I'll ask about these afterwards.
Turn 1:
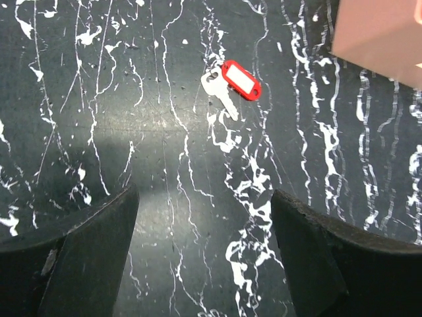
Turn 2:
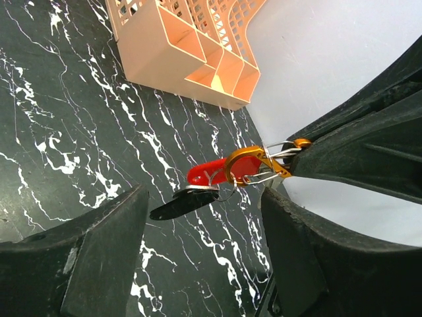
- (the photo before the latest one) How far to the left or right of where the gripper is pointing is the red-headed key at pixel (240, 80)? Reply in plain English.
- Just about 3.5 cm right.
